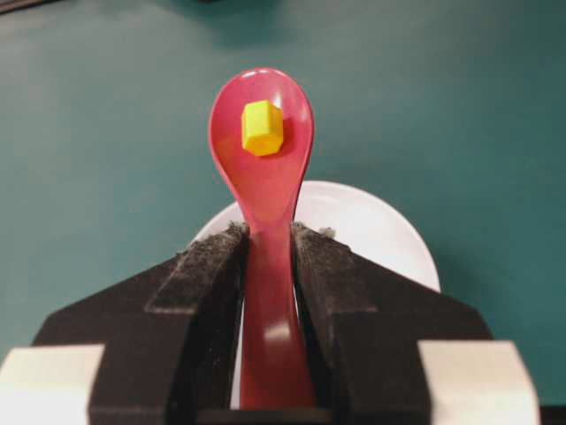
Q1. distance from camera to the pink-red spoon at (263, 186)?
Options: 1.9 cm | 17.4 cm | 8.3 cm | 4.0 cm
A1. 17.4 cm

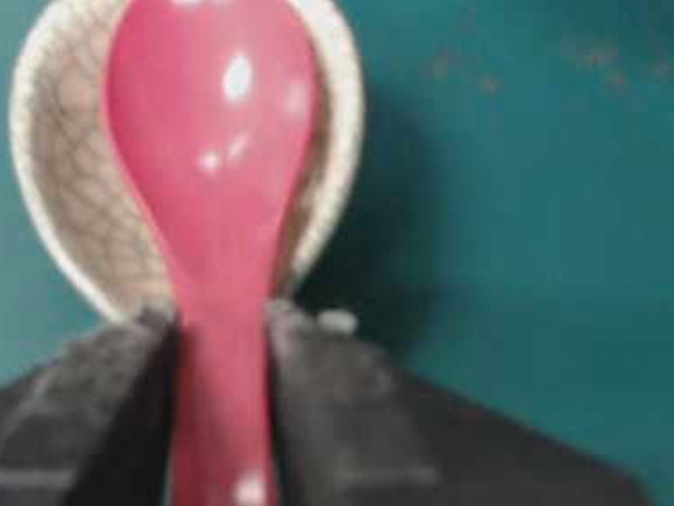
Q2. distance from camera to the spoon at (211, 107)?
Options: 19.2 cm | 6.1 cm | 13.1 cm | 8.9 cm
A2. 19.2 cm

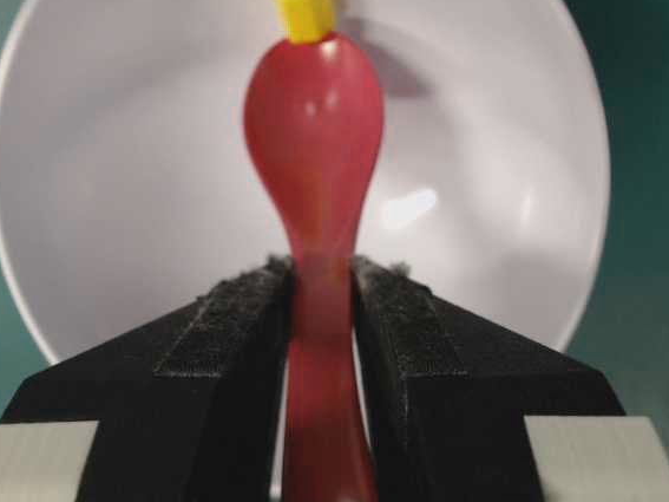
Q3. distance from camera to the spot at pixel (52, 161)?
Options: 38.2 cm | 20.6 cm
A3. 20.6 cm

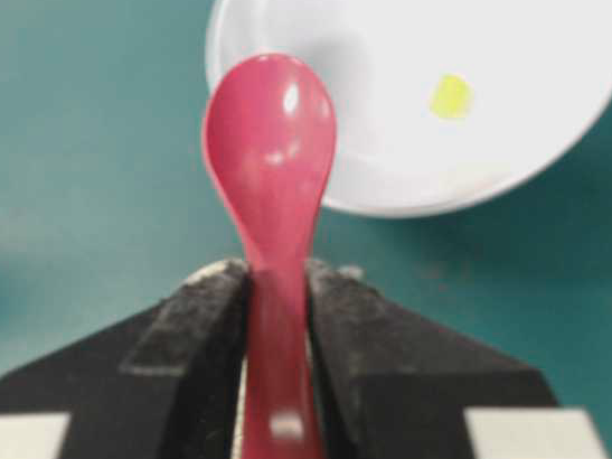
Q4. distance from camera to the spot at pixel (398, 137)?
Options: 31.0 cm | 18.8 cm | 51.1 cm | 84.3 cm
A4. 31.0 cm

